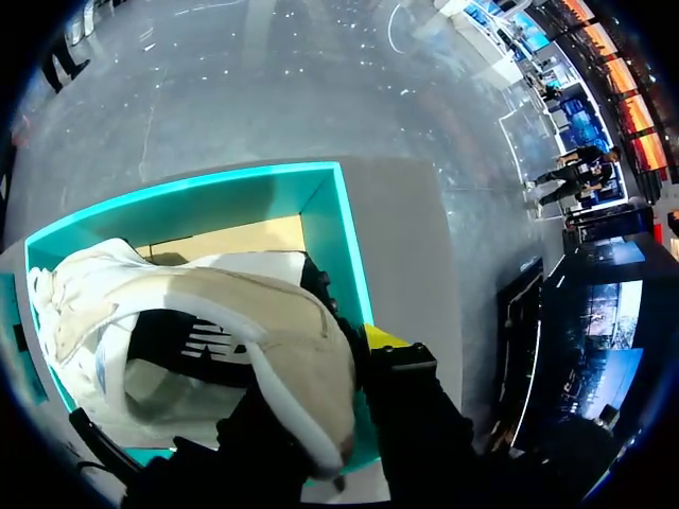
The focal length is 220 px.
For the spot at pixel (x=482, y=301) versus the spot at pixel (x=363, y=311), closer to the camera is the spot at pixel (x=363, y=311).
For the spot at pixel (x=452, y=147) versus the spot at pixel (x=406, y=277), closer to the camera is the spot at pixel (x=406, y=277).
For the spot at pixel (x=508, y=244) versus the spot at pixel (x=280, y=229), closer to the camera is the spot at pixel (x=280, y=229).
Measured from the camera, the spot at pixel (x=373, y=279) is 0.33 m away.
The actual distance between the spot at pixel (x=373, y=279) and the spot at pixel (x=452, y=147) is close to 1.69 m.
